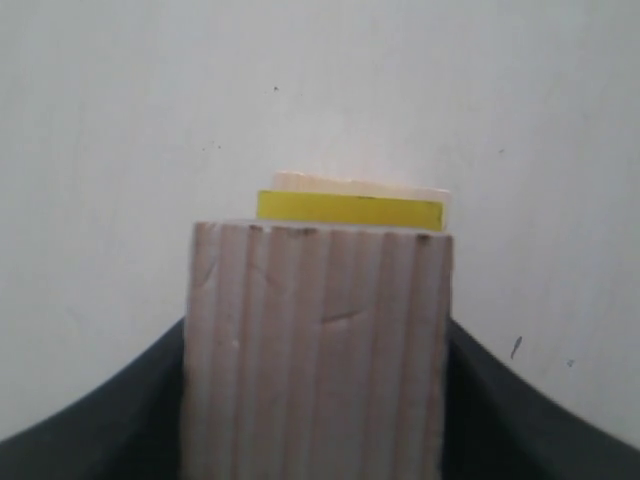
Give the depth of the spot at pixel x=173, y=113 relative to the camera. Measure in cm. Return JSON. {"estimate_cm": 30}
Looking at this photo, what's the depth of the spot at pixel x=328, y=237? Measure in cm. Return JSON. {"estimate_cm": 9}
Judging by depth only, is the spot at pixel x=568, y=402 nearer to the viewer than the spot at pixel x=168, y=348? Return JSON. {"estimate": false}
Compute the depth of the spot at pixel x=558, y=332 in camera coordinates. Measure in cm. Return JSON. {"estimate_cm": 29}
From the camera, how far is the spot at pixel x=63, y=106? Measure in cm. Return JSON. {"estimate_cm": 30}
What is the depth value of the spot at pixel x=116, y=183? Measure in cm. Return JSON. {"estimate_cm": 30}
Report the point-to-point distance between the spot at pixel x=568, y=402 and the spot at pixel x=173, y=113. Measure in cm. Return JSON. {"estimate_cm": 29}
